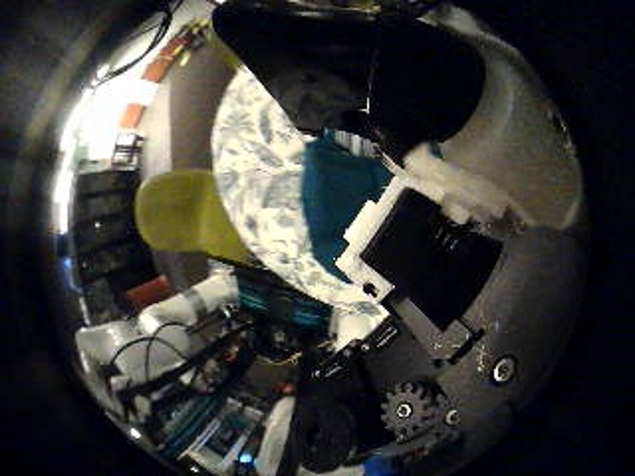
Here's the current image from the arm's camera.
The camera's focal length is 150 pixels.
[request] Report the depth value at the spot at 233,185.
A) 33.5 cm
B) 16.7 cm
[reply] A
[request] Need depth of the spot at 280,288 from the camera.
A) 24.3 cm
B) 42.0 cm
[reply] B
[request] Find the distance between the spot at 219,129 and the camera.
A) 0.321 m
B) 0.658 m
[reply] A
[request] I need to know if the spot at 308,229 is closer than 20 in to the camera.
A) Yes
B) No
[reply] A
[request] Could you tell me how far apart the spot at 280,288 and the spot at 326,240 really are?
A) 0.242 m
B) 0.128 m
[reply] A
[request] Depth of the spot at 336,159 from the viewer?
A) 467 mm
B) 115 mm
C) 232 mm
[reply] C
